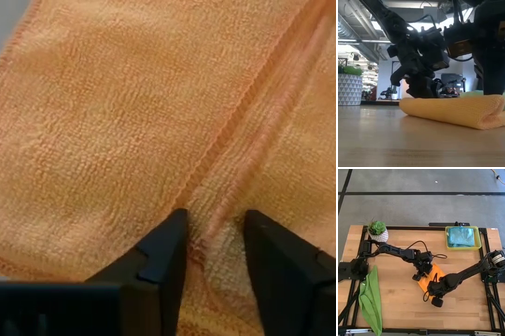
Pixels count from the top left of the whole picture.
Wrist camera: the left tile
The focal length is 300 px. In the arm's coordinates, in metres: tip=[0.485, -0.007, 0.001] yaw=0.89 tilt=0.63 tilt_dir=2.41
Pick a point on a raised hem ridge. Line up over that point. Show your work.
Raised hem ridge: pixel (217, 210)
Going straight down, the gripper lands at: (216, 223)
Offset right in the picture ≈ 0.000 m
Offset up in the picture ≈ 0.004 m
Picture right, in the arm's axes = (cos(yaw), sin(yaw)) = (cos(0.89), sin(0.89)) = (0.629, 0.777)
Picture up, in the arm's axes = (-sin(yaw), cos(yaw)) = (-0.777, 0.629)
Move = offset right × picture right + offset up × picture up = 0.000 × (0.629, 0.777) + 0.004 × (-0.777, 0.629) = (-0.003, 0.003) m
Target = tip + move = (0.485, -0.007) + (-0.003, 0.003) = (0.482, -0.004) m
Length of the move = √((-0.003)² + 0.003²) = 0.004 m
Lined up already (within 0.02 m)? 0.004 < 0.02, so yes
